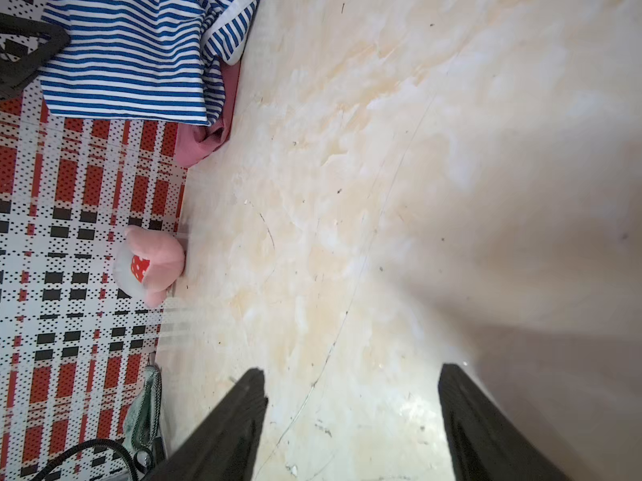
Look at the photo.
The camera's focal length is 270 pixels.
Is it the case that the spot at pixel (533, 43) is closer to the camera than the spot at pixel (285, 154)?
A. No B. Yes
B. Yes
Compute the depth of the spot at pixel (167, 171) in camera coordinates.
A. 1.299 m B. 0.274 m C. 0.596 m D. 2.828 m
C. 0.596 m
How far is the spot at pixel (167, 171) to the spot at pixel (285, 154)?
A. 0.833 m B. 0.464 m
B. 0.464 m
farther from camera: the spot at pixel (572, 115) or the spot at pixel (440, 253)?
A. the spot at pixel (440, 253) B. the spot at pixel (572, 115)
A. the spot at pixel (440, 253)
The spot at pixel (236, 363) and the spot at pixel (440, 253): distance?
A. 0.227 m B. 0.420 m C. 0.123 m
A. 0.227 m
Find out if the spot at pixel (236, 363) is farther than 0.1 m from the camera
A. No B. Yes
B. Yes
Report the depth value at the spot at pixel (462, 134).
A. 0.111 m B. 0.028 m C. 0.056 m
A. 0.111 m
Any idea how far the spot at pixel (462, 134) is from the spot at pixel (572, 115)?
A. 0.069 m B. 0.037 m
B. 0.037 m
